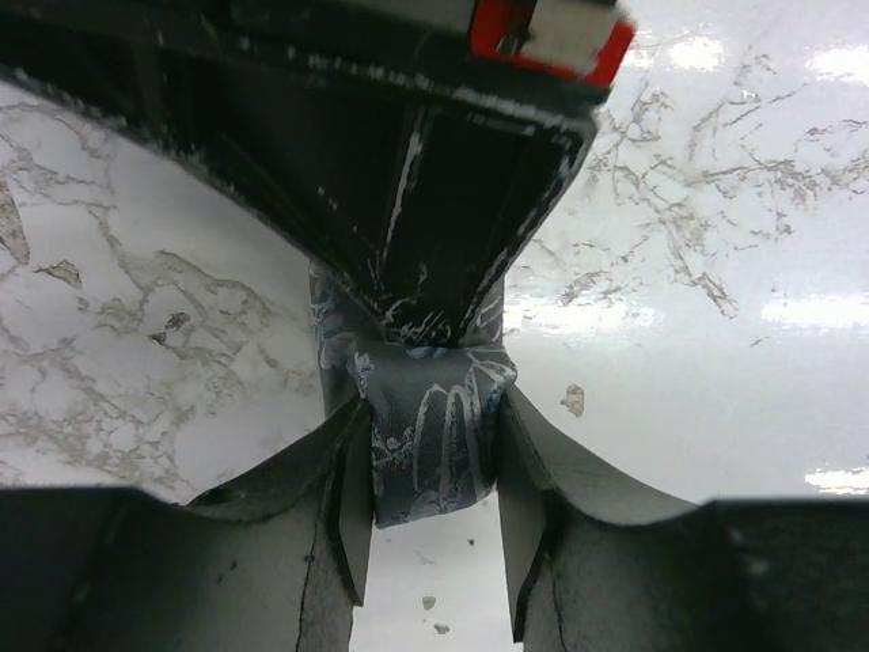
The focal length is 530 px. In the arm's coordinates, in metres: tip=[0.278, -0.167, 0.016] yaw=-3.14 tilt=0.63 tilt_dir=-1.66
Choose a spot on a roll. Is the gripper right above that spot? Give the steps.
Roll: at (424, 462)
Going straight down, the gripper lands at: (436, 394)
Offset right in the picture ≈ -0.004 m
Offset up in the picture ≈ -0.007 m
Picture right, in the arm's axes = (cos(yaw), sin(yaw)) = (cos(-3.14), sin(-3.14)) = (-1.000, -0.002)
Picture up, in the arm's axes = (-sin(yaw), cos(yaw)) = (0.002, -1.000)
Move = offset right · picture right + offset up · picture up = -0.004 · (-1.000, -0.002) + (-0.007) · (0.002, -1.000) = (0.004, 0.007) m
Goal = tip + move = (0.278, -0.167) + (0.004, 0.007) = (0.282, -0.160) m
Length of the move = √(0.004² + 0.007²) = 0.008 m
Lined up (within 0.02 m)? 0.008 < 0.02, so yes
